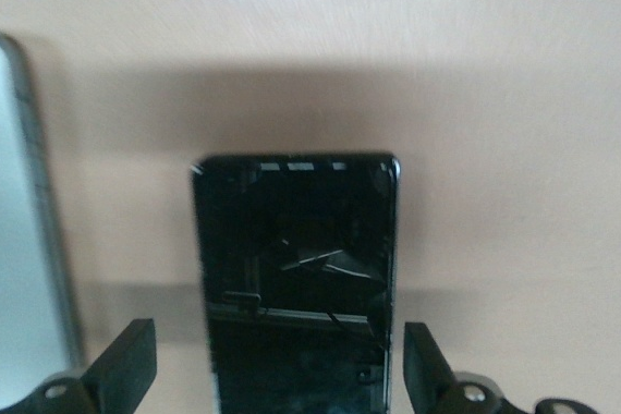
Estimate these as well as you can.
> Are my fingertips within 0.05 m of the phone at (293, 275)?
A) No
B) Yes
B)
